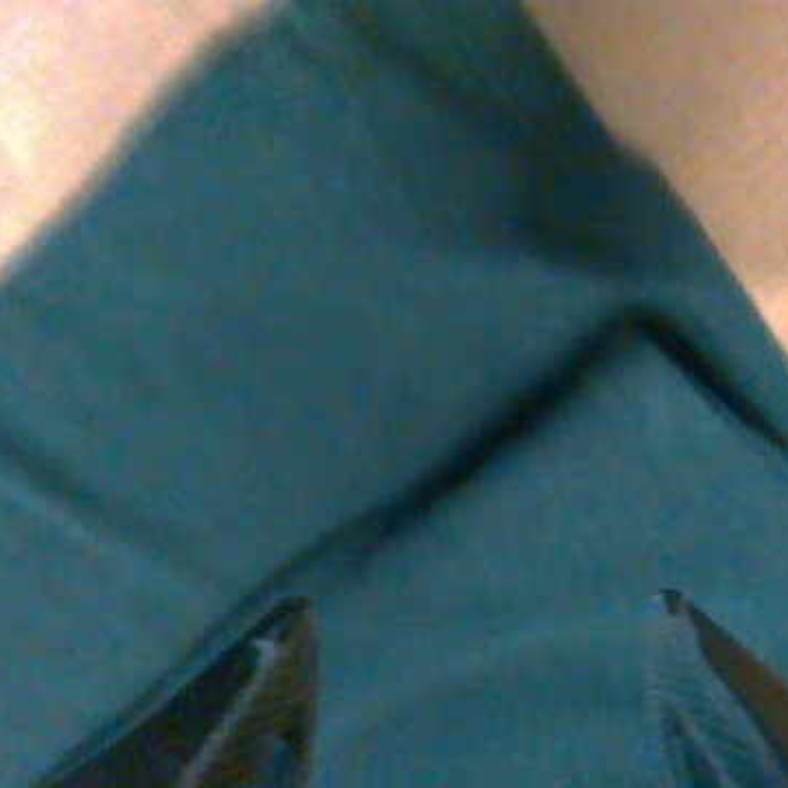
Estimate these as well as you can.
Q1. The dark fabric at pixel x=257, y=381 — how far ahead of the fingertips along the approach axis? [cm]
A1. approx. 13.5 centimetres

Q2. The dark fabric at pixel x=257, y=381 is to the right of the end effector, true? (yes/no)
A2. no

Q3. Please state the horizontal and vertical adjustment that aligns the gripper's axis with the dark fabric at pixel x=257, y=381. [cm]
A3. left by 7.1 centimetres, down by 2.0 centimetres

